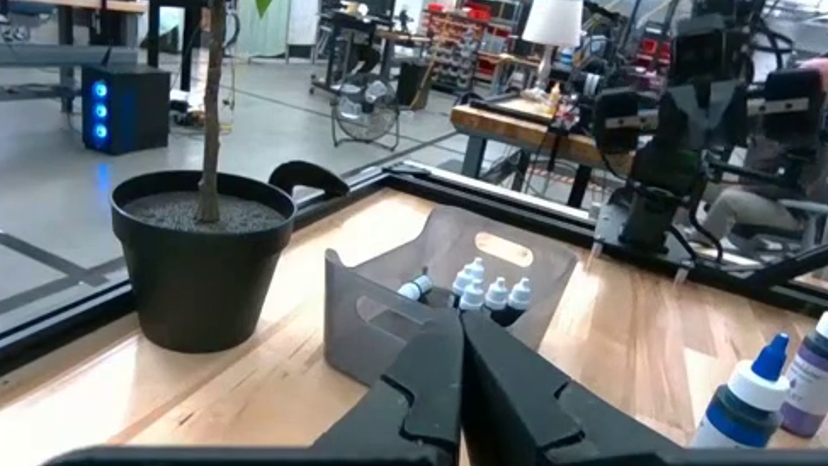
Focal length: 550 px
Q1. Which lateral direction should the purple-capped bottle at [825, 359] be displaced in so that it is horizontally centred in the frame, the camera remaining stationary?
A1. left

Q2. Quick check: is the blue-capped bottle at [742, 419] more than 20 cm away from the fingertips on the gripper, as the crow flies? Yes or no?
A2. Yes.

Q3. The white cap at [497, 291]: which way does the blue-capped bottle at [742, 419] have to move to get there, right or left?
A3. left

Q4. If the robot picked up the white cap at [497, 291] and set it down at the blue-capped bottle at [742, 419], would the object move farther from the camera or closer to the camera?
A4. closer

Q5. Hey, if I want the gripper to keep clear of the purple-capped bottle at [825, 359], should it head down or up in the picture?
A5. up

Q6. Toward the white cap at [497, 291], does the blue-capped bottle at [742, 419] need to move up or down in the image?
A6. up

